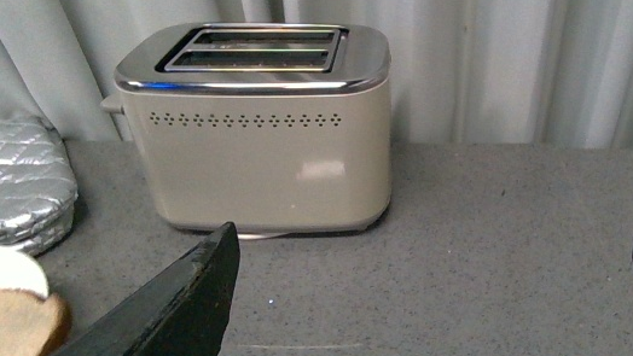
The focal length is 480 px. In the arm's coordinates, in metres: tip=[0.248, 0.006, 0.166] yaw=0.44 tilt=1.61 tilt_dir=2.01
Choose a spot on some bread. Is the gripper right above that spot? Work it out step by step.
Bread: pixel (36, 324)
Going straight down, the gripper lands: below the picture
Gap right in the picture ~ -0.287 m
Gap up in the picture ~ 0.178 m
Picture right, in the arm's axes = (cos(yaw), sin(yaw)) = (cos(0.44), sin(0.44)) = (0.905, 0.426)
Picture up, in the arm's axes = (-sin(yaw), cos(yaw)) = (-0.426, 0.905)
Move = gap right * picture right + gap up * picture up = -0.287 * (0.905, 0.426) + 0.178 * (-0.426, 0.905) = (-0.336, 0.039) m
Target = tip + move = (0.248, 0.006) + (-0.336, 0.039) = (-0.088, 0.045) m
Distance to move = sqrt((-0.336)**2 + 0.039**2) = 0.338 m
Lined up (within 0.02 m)? 0.338 >= 0.02, so no
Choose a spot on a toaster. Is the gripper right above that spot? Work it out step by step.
Toaster: pixel (259, 121)
Going straight down, the gripper lands: below the picture
Gap right in the picture ~ -0.122 m
Gap up in the picture ~ 0.293 m
Picture right, in the arm's axes = (cos(yaw), sin(yaw)) = (cos(0.44), sin(0.44)) = (0.905, 0.426)
Picture up, in the arm's axes = (-sin(yaw), cos(yaw)) = (-0.426, 0.905)
Move = gap right * picture right + gap up * picture up = -0.122 * (0.905, 0.426) + 0.293 * (-0.426, 0.905) = (-0.235, 0.213) m
Target = tip + move = (0.248, 0.006) + (-0.235, 0.213) = (0.013, 0.219) m
Distance to move = sqrt((-0.235)**2 + 0.213**2) = 0.317 m
Lined up (within 0.02 m)? 0.317 >= 0.02, so no
